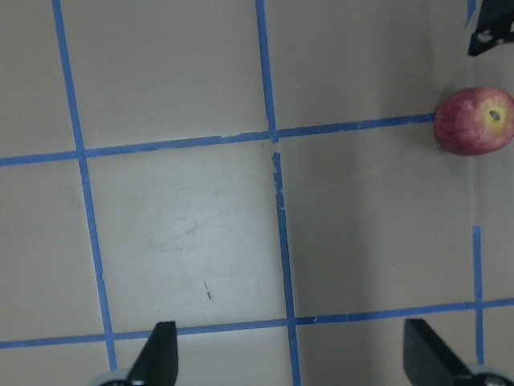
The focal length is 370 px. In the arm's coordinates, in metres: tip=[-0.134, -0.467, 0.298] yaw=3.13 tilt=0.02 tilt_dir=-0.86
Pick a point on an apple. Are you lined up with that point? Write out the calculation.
Apple: pixel (474, 122)
Where the gripper would land: (274, 216)
Error right in the picture ≈ 0.210 m
Error up in the picture ≈ 0.105 m
Picture right, in the arm's axes = (cos(yaw), sin(yaw)) = (cos(3.13), sin(3.13)) = (-1.000, 0.012)
Picture up, in the arm's axes = (-sin(yaw), cos(yaw)) = (-0.012, -1.000)
Move = error right * picture right + error up * picture up = 0.210 * (-1.000, 0.012) + 0.105 * (-0.012, -1.000) = (-0.211, -0.102) m
Target = tip + move = (-0.134, -0.467) + (-0.211, -0.102) = (-0.345, -0.569) m
Distance to move = sqrt((-0.211)^2 + (-0.102)^2) = 0.234 m
Lined up (within 0.02 m)? 0.234 >= 0.02, so no
